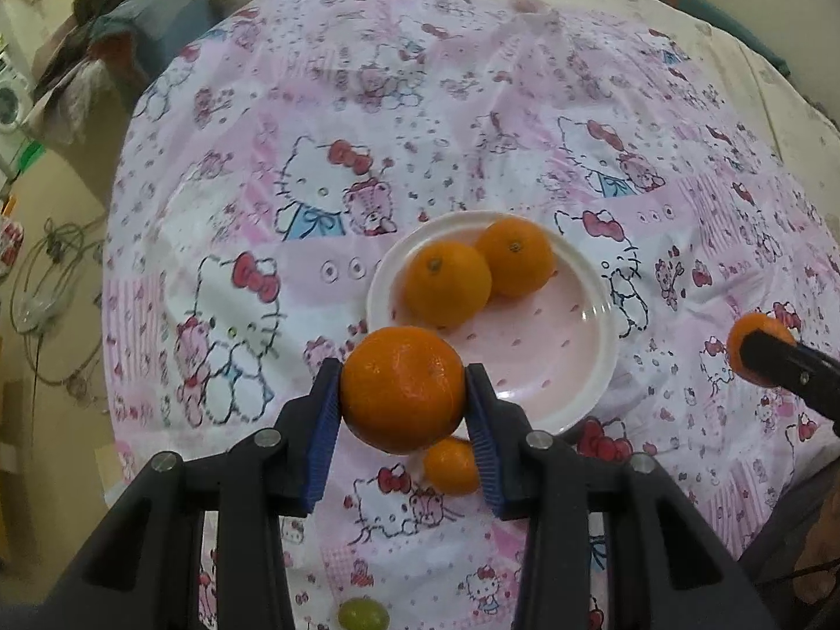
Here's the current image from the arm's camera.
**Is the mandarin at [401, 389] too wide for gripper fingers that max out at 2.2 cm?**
yes

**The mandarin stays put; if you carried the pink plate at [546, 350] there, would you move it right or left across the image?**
left

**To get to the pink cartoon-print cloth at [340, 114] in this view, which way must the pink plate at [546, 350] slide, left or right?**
left

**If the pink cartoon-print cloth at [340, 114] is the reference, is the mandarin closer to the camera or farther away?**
closer

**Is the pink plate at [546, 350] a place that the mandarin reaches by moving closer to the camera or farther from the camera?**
farther

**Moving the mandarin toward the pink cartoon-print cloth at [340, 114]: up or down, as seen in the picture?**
up

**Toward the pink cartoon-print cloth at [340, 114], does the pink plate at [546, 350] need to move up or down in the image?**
up

